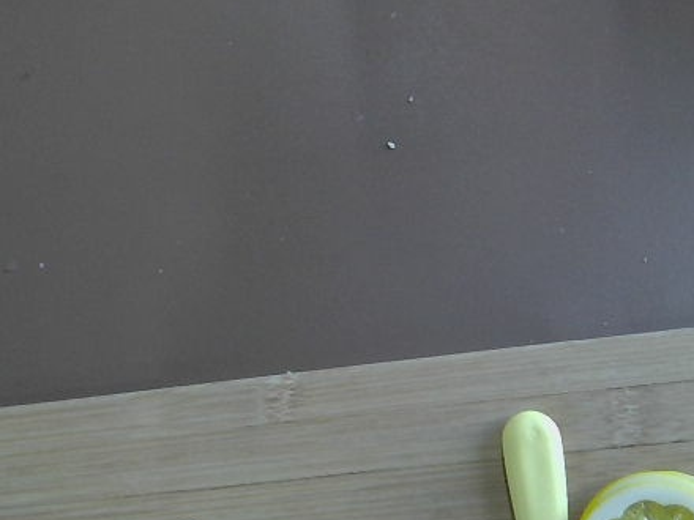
**Question:** The spot at x=171, y=123 to the spot at x=218, y=155, how far (cm)? Just the number.
**Answer:** 3

**Question:** How much distance separates the camera from the spot at x=67, y=391 (cm)? Just the number.
**Answer:** 32

**Question:** Tell me how far into the scene the spot at x=204, y=471 sits, measured from the camera. Use cm. Just the number.
**Answer:** 29

**Question:** Please verify whether the lens is less than 30 cm from the spot at x=131, y=5.
**Answer:** No

**Question:** the camera and the spot at x=171, y=123 less than 10 cm apart?
**Answer:** No

